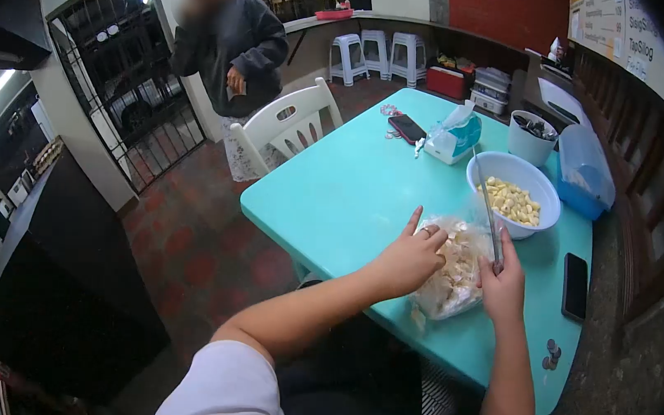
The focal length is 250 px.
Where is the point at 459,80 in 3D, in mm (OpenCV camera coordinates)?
(1300, -1318, 2122)

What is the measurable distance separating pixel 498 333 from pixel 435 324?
0.13 meters

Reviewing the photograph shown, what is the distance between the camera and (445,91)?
92.40 inches

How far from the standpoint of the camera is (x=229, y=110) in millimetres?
986

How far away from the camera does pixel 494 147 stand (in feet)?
2.26

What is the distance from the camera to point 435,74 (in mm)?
2269

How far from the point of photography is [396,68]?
2.72 meters

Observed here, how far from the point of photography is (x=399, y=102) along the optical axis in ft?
3.02

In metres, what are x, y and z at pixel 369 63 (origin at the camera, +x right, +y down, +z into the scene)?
(0.477, -1.802, 2.778)

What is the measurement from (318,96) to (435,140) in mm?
478

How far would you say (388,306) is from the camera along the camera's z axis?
398 mm

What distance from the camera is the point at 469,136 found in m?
0.65

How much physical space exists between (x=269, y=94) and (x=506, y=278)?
1.01 metres

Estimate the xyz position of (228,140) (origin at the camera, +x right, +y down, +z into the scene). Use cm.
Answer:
(-49.8, -33.3, 113.8)

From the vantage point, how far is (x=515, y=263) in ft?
0.91
